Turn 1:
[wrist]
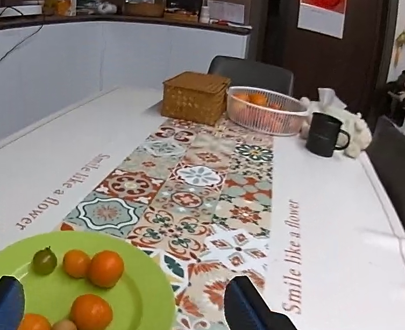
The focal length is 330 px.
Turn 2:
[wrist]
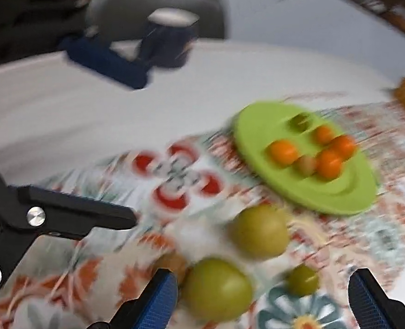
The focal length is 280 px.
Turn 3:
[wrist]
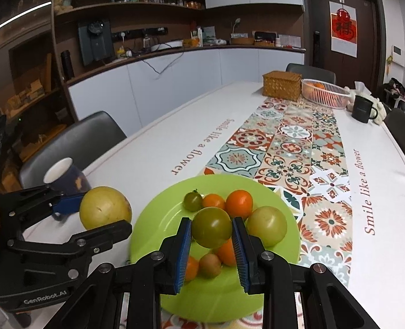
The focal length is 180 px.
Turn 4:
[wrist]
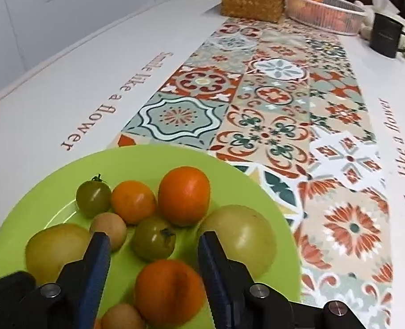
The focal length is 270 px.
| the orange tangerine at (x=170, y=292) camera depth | 13 cm. |
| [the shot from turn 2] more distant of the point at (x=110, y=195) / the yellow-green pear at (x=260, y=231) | The point at (x=110, y=195). |
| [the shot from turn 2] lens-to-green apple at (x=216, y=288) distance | 17 cm. |
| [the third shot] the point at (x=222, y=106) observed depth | 63 cm. |
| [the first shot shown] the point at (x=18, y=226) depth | 41 cm. |
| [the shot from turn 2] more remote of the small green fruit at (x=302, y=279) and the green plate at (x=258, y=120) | The green plate. |
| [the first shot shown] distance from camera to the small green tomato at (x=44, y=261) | 33 cm. |
